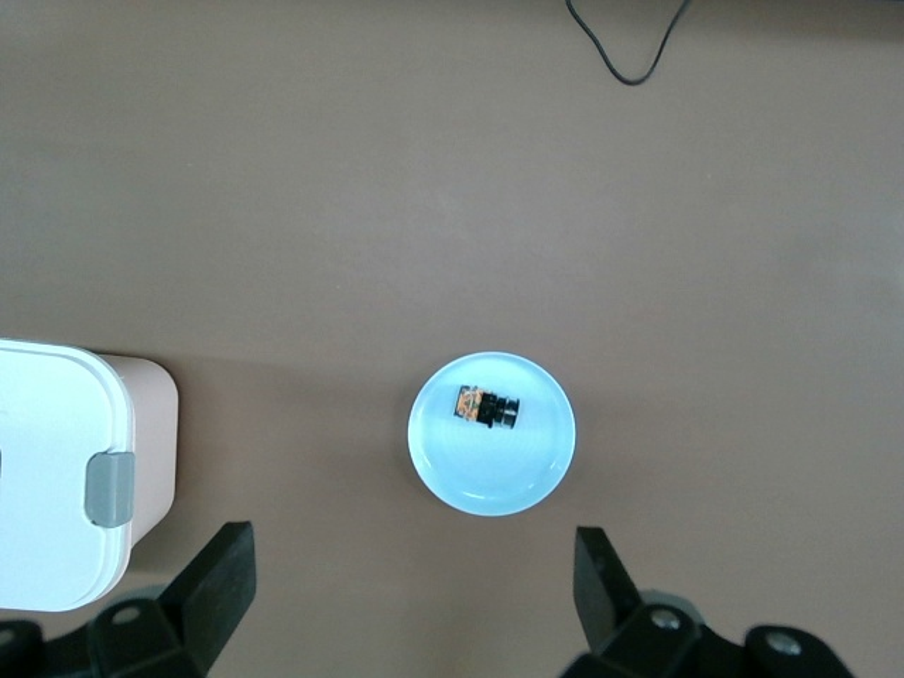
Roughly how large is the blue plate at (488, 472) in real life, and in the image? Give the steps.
True span ≈ 18.5 cm
Opposite edges: (408, 433), (574, 433)
Span in pixels = 574 − 408 = 166 px
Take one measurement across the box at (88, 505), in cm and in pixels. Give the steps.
True span ≈ 22.4 cm
Opposite edges: (88, 352), (88, 602)
Span in pixels = 602 − 352 = 250 px
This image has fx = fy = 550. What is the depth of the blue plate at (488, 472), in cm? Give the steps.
Distance from the camera = focal length × true span / span in pixels = 550 × 18.5 / 166 = 61.3 cm
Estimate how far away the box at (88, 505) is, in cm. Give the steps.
Distance from the camera = focal length × true span / span in pixels = 550 × 22.4 / 250 = 49.3 cm
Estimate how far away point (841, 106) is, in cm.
58.8
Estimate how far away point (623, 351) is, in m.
0.614
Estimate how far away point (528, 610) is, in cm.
64.1
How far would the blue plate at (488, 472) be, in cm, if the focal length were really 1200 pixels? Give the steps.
Distance from the camera = focal length × true span / span in pixels = 1200 × 18.5 / 166 = 133.7 cm
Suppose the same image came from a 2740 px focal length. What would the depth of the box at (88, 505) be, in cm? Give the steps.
Distance from the camera = focal length × true span / span in pixels = 2740 × 22.4 / 250 = 245.5 cm
